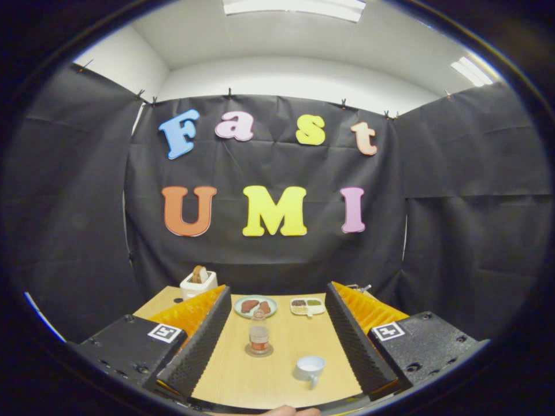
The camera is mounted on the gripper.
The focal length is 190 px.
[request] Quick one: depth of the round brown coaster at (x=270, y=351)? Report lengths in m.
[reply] 0.426 m
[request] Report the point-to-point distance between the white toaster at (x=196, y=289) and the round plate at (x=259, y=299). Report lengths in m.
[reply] 0.330 m
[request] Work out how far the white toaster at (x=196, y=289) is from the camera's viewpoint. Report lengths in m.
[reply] 0.624 m
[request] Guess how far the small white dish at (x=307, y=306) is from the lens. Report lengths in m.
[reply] 0.746 m
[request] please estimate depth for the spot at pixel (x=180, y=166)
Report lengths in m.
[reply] 0.941 m
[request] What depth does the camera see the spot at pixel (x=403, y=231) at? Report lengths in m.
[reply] 1.051 m
